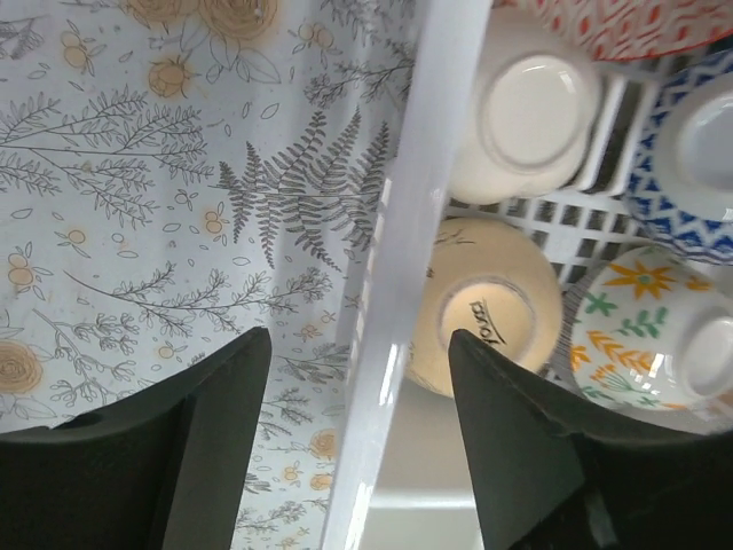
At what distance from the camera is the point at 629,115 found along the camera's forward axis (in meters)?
0.23

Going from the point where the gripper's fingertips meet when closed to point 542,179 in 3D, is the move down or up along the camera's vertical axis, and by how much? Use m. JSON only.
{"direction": "up", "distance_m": 0.069}

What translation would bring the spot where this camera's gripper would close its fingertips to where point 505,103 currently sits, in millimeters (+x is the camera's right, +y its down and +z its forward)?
(65, -99, 51)

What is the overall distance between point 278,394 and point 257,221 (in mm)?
128

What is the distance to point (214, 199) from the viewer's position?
0.872 ft

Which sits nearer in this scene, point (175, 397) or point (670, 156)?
point (175, 397)

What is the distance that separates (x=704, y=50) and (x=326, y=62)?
0.648 ft

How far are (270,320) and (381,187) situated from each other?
0.12 metres

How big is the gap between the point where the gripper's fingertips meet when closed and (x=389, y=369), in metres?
0.02

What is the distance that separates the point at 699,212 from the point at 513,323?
0.11 m

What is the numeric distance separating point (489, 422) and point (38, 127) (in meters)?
0.27

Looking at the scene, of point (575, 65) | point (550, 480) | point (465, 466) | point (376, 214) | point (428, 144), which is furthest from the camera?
point (376, 214)

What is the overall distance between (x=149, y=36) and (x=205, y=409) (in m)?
0.22

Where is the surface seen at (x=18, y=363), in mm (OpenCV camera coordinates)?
(-224, 53, 282)

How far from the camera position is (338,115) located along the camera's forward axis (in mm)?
260

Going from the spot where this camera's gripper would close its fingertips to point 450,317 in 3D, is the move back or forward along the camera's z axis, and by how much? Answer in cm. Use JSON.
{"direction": "forward", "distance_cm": 7.1}

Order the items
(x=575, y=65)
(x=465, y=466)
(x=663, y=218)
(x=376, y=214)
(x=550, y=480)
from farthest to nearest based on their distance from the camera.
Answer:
1. (x=376, y=214)
2. (x=465, y=466)
3. (x=663, y=218)
4. (x=575, y=65)
5. (x=550, y=480)

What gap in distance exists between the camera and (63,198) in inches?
9.89

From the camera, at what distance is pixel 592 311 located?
0.29m

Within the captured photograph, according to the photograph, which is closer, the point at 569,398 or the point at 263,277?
the point at 569,398

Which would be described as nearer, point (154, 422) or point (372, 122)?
point (154, 422)

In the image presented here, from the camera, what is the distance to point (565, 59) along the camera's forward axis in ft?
0.65

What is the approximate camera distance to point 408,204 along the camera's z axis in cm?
14.3

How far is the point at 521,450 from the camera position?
8.5 centimetres

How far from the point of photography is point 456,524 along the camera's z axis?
0.862 ft

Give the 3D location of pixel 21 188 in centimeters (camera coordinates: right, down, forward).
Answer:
(-19.4, -5.2, 24.6)

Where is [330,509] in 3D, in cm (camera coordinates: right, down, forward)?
(-1.5, 8.9, 17.3)
